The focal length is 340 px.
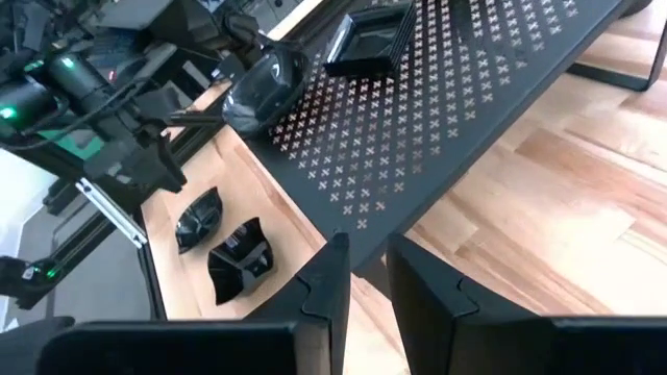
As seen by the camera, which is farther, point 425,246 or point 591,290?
point 425,246

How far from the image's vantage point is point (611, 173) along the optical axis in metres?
0.298

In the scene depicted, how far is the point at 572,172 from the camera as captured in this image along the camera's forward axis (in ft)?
1.032

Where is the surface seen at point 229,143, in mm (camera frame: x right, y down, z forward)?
(-204, -84, 627)

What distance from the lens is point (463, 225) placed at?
13.29 inches

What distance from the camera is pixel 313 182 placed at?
0.244 m

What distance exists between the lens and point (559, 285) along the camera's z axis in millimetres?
273

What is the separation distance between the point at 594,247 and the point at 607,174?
0.072 m

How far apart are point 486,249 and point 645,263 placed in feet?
0.371

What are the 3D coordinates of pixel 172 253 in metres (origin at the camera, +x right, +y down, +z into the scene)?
(-0.265, 0.103, 0.533)

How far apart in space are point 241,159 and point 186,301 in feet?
0.787

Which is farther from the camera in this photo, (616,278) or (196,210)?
(196,210)

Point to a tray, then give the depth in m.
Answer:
[367, 44], 0.279 m

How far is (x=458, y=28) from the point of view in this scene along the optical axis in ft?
0.852

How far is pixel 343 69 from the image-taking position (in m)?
0.264

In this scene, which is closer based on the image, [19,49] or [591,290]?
[591,290]

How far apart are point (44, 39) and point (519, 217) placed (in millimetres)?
538

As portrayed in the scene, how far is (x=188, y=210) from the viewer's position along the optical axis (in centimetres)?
51.6
